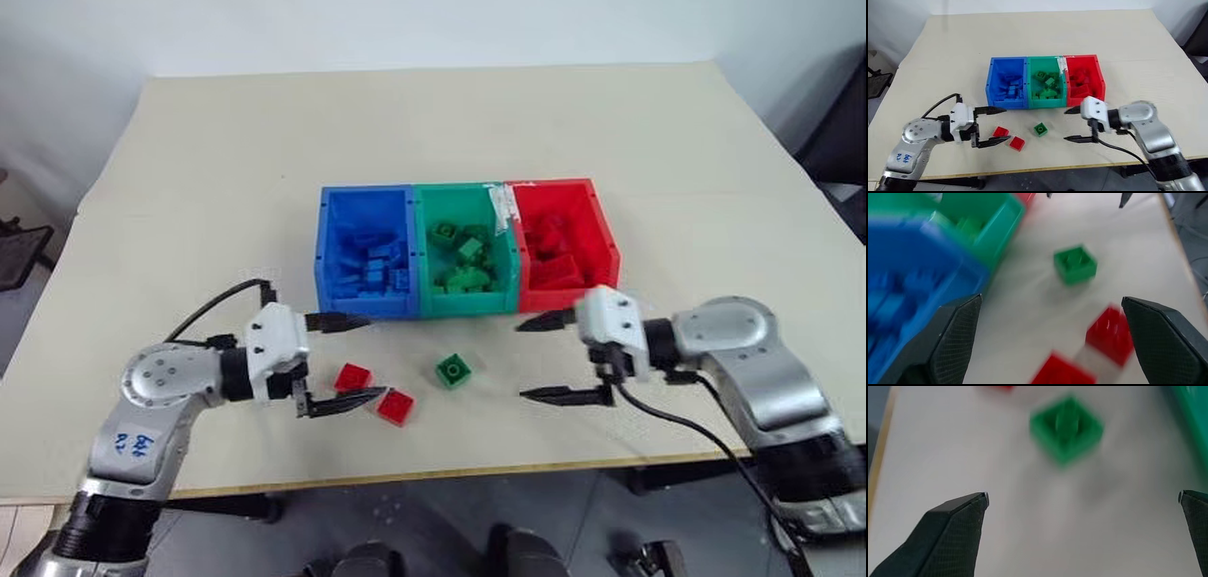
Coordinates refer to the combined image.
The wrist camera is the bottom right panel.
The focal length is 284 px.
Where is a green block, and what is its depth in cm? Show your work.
Location: (1066, 428)
Edges: (1042, 447), (1088, 410)
Apparent size = sqrt((1088 - 1042)^2 + (447 - 410)^2) = 59 px
True size: about 4.1 cm
Depth = focal length * true size / apparent size = 284 * 4.1 / 59 = 19.7 cm
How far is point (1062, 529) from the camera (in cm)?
16.8
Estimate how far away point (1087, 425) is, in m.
0.19
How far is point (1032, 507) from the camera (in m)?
0.17
